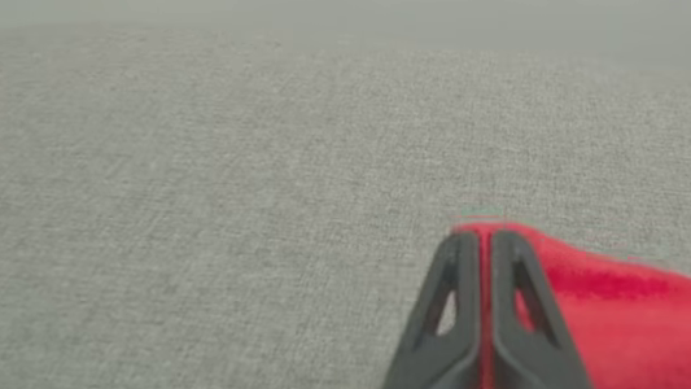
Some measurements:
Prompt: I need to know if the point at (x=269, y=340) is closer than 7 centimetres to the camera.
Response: nope

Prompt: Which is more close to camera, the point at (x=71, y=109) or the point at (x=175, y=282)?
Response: the point at (x=175, y=282)

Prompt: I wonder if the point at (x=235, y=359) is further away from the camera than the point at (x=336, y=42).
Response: nope

